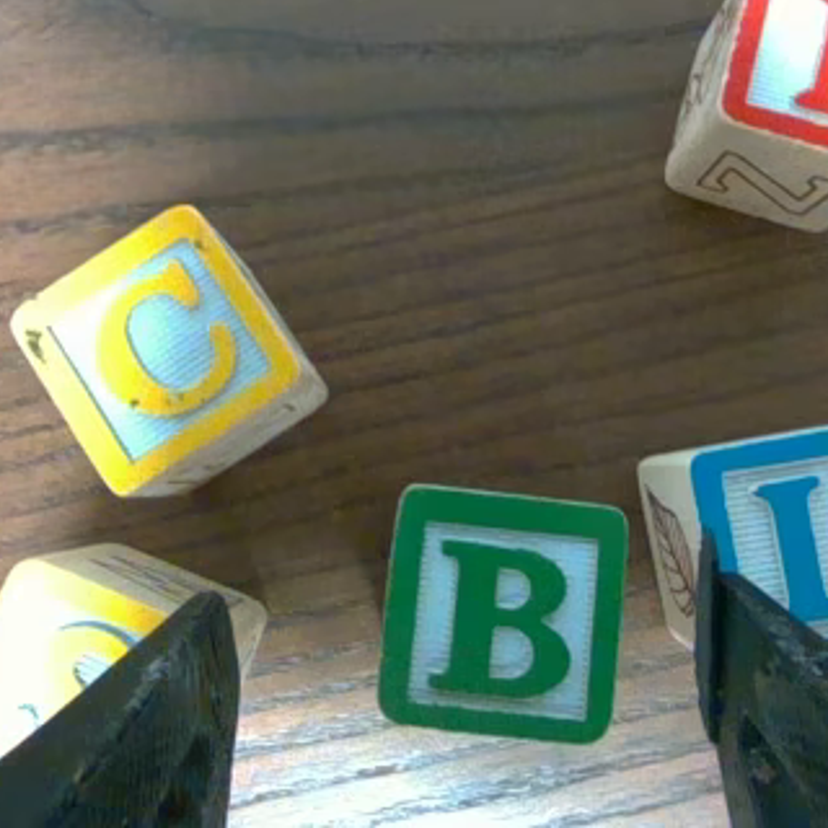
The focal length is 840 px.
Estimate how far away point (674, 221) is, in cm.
14.7
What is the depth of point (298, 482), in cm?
14.0
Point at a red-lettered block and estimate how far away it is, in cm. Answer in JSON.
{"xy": [816, 63], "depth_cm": 12.0}
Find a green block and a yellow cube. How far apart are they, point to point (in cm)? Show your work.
Green block: pixel (505, 560), depth ≈ 10.8 cm
Yellow cube: pixel (174, 366), depth ≈ 11.2 cm
Offset in the image plane ≈ 5.1 cm
Depth offset = 11.2 - 10.8 = 0.4 cm
Distance = √(offset in the image plane² + depth offset²) = √(5.1² + 0.4²) = 5.1 cm
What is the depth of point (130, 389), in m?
0.112
